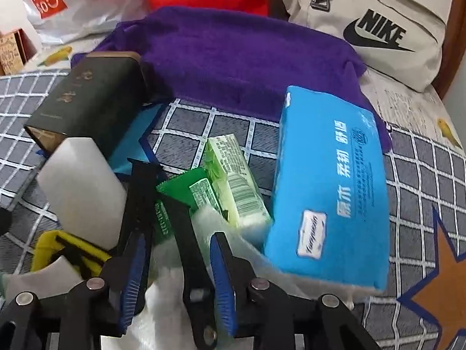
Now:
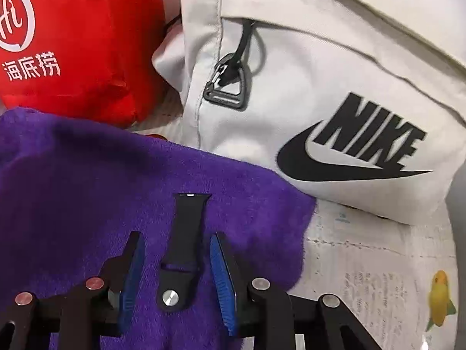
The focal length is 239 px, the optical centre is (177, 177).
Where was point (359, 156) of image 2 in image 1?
[377, 35]
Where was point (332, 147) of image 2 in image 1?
[365, 29]
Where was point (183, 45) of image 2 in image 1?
out of view
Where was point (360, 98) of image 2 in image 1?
[373, 11]
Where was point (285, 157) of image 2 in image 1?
[346, 33]
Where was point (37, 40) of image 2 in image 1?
out of view
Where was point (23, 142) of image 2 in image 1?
[186, 22]
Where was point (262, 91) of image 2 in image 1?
[334, 6]
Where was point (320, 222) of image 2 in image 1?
[366, 69]
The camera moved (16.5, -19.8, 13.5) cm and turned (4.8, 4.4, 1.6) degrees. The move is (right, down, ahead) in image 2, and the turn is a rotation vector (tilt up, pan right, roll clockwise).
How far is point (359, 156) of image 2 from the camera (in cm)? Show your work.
In image 1: (377, 35)
Lens distortion: too large to triangulate
Estimated depth ≈ 13.0 cm
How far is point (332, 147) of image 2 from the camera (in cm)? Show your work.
In image 1: (365, 29)
Lens distortion: too large to triangulate
Estimated depth ≈ 13.6 cm
